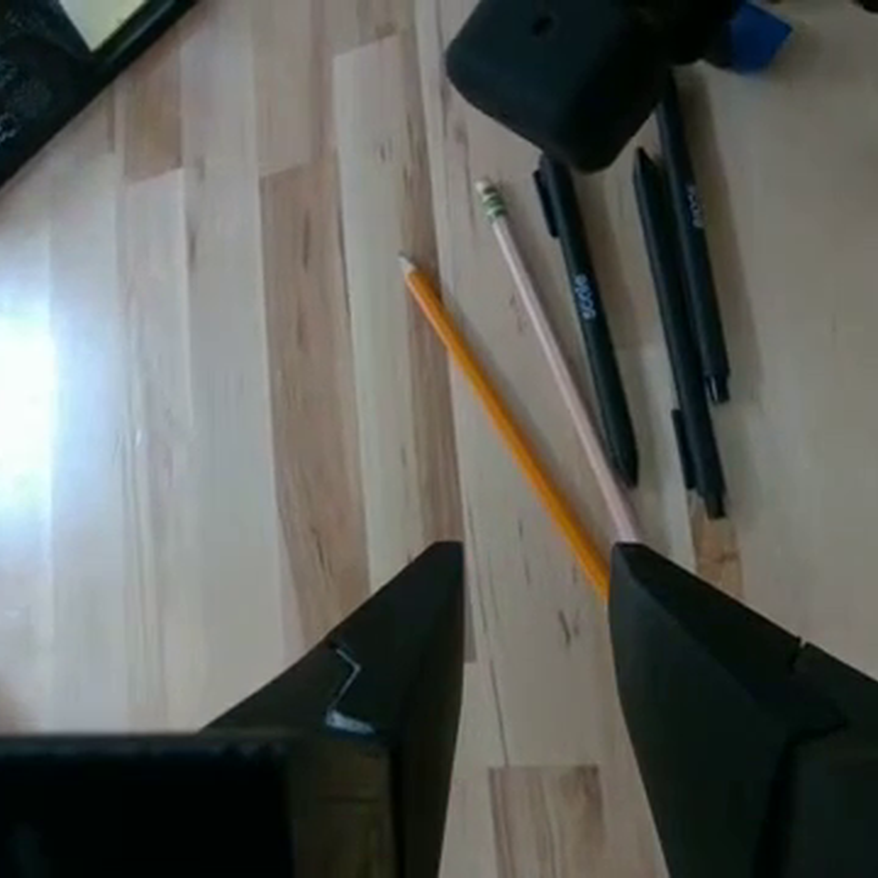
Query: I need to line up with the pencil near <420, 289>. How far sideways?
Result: 1.4 in to the left
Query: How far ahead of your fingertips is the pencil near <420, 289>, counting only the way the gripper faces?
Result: 9.5 in
